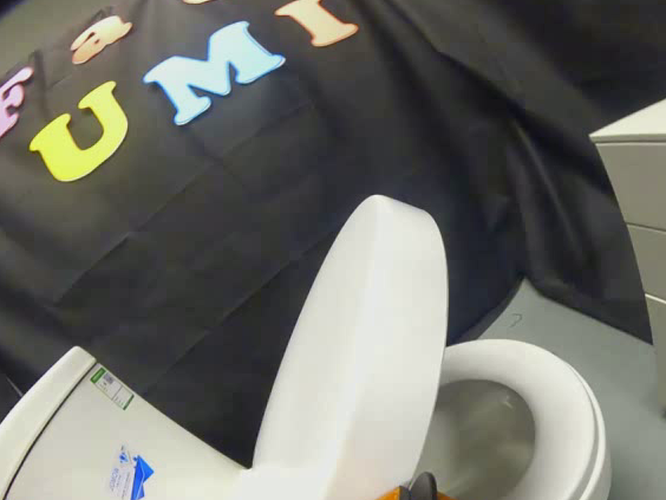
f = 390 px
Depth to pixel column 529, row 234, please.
Around 1.029 m

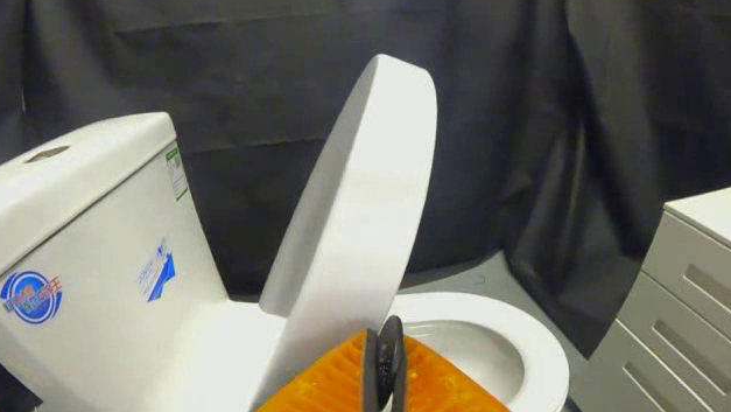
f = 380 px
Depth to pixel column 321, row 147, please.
Around 0.995 m

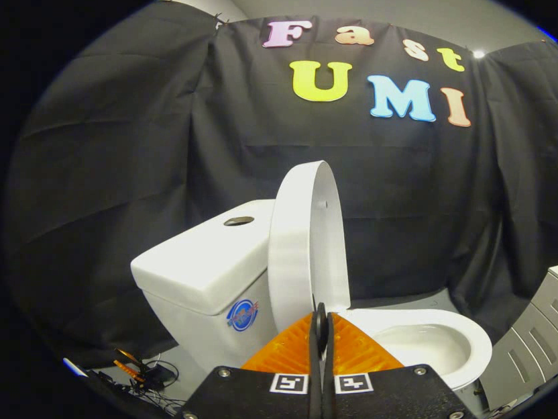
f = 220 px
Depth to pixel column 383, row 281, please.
Around 1.005 m

